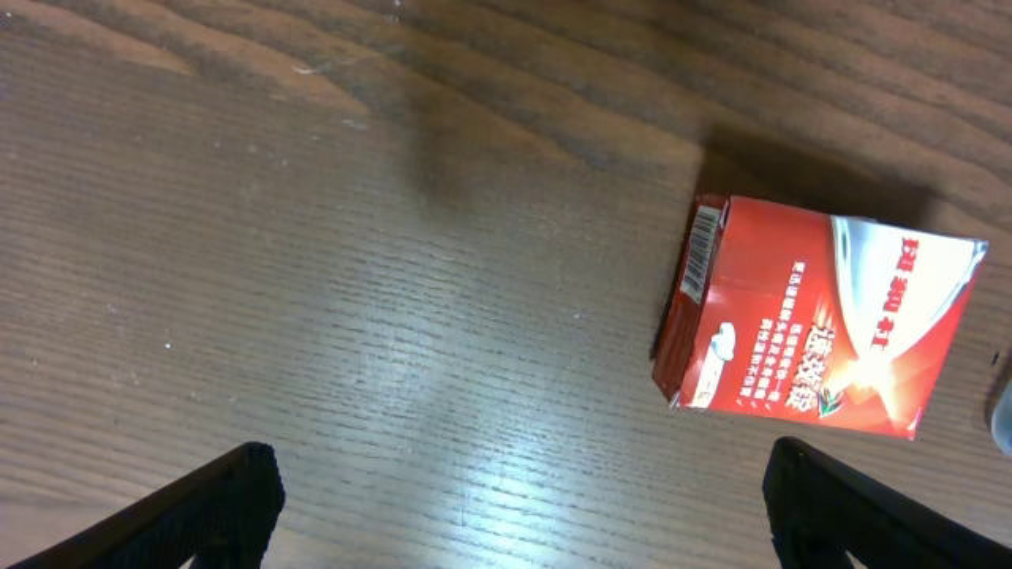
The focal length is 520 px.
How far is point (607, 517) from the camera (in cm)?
21.9
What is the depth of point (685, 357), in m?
0.168
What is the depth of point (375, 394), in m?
0.204
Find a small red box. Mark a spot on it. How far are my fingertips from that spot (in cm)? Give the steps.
Where the fingertips would meet: at (504, 467), depth ≈ 9.5 cm
Small red box: at (819, 299), depth ≈ 15.8 cm
Forward = object depth - fingertip depth = 15.8 - 9.5 = 6.3 cm
Right of the fingertips ≈ 9.7 cm
Down from the fingertips ≈ -2.9 cm
Distance = sqrt(forward^2 + right^2 + down^2) = sqrt(6.3^2 + 9.7^2 + (-2.9)^2) = 11.9 cm
